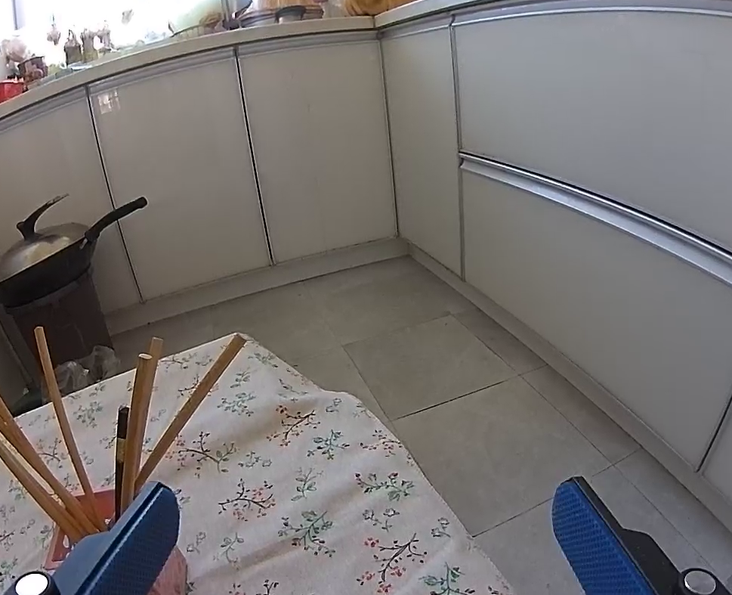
closest between the spot at pixel <643, 573> and the spot at pixel <727, 206>	spot at pixel <643, 573>
closest between the spot at pixel <680, 109> and the spot at pixel <61, 221>	spot at pixel <680, 109>
closest between the spot at pixel <507, 415> and the spot at pixel <726, 512>	spot at pixel <726, 512>
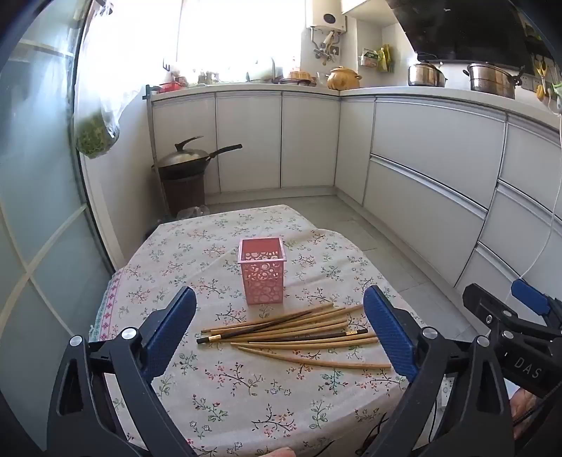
closest between the spot at pixel <257, 377> and the spot at pixel <361, 254>	spot at pixel <257, 377>
closest between the spot at pixel <347, 200> and the spot at pixel <270, 107>	spot at pixel <270, 107>
closest between the spot at pixel <263, 137> and the spot at pixel <396, 227>	spot at pixel <396, 227>
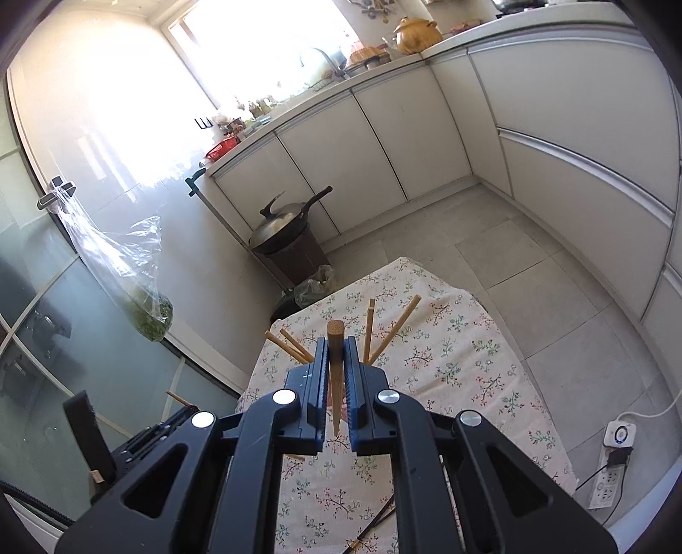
closest between the spot at pixel <336, 502> and the spot at pixel <252, 154>	spot at pixel <336, 502>
